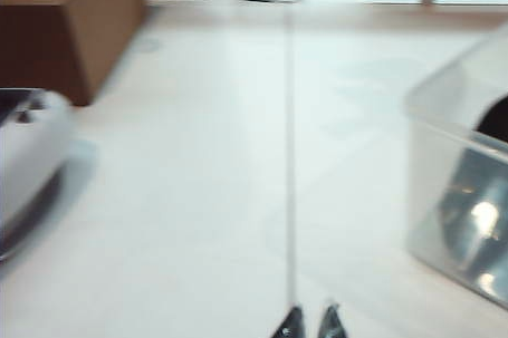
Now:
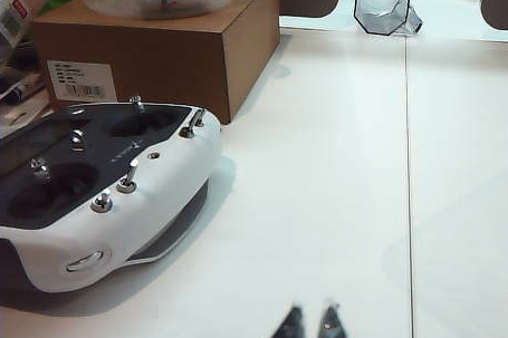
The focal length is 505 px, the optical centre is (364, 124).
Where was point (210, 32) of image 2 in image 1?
[50, 4]
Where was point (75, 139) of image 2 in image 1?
out of view
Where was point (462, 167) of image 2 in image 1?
[345, 130]
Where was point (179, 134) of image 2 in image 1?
[15, 120]
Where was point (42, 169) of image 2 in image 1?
out of view
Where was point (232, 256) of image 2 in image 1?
[92, 249]
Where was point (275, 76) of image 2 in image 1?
[143, 51]
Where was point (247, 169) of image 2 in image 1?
[109, 153]
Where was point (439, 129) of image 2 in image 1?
[322, 94]
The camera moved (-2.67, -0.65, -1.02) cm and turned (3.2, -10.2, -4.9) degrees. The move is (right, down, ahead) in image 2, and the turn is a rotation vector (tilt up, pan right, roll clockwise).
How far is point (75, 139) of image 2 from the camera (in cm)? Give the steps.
Match in image 1: out of view, so can't triangulate
Depth: about 35.3 cm
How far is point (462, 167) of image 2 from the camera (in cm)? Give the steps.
Match in image 1: (345, 130)
Lens distortion: small
With the camera's turn undone = (345, 130) rotated by (-3.2, 10.2, 4.9) degrees = (434, 161)
Parallax in x = 434 - 462 = -28 px
Pixels from centre = 434 - 364 = 70 px
Depth = (focal length * move right - pixels from centre * move ahead) / parallax = (505 * (-2.67) - 70 * (-1.02)) / (-28) = (-1348.35 - (-71.4)) / (-28) = -1276.95 / (-28) = 45.6 cm
